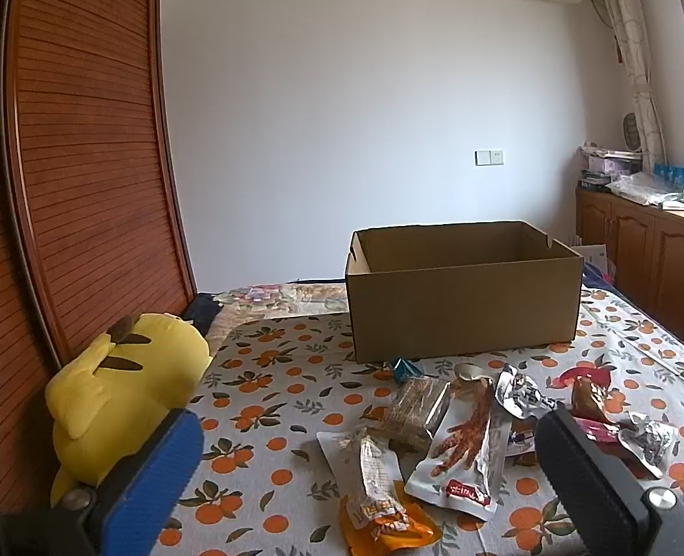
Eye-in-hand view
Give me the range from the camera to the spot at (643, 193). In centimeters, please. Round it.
151cm
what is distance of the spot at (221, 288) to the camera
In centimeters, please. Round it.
239cm
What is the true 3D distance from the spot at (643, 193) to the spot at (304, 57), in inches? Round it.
75in
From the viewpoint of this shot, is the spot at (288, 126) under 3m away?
Yes
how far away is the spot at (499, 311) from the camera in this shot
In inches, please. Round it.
18in
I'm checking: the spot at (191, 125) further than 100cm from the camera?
Yes
